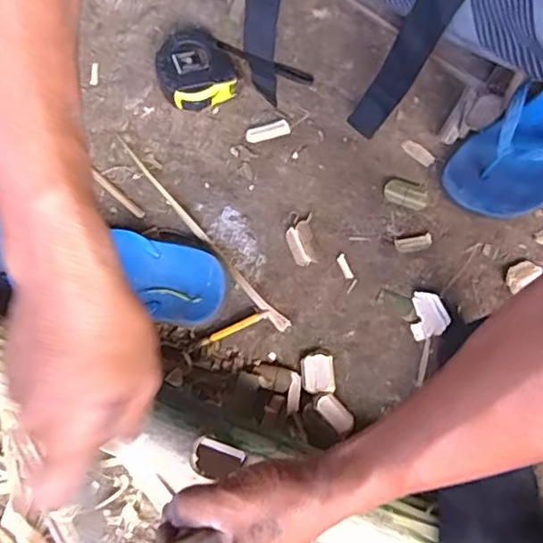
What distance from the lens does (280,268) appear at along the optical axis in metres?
0.602

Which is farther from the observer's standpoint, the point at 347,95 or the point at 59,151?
the point at 347,95

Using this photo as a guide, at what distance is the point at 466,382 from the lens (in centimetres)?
29.8

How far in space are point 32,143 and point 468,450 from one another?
263 mm

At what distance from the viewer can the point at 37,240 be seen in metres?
0.277

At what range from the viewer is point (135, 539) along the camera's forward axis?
0.539 m

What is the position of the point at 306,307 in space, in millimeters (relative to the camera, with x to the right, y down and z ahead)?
(37, 38, 599)

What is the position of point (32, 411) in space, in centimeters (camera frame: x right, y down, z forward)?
(-11.9, 7.0, 28.8)

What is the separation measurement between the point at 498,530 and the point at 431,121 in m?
0.415

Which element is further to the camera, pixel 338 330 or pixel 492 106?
pixel 338 330

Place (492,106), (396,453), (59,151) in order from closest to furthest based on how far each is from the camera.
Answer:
1. (59,151)
2. (396,453)
3. (492,106)

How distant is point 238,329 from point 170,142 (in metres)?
0.223

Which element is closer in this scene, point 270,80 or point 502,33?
point 502,33

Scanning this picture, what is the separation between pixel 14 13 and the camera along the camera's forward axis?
25.4 centimetres

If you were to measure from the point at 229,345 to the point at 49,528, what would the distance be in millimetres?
238

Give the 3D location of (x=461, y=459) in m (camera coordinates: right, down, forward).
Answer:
(0.100, 0.099, 0.303)

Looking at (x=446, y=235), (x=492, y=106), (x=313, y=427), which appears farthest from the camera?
(x=446, y=235)

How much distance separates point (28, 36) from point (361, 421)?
1.472 feet

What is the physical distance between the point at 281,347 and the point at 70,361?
1.074 ft

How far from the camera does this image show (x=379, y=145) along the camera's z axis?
63.9 cm

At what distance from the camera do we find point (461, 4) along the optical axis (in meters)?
0.391

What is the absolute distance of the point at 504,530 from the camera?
45.9cm

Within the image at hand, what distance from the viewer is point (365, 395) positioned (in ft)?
1.885
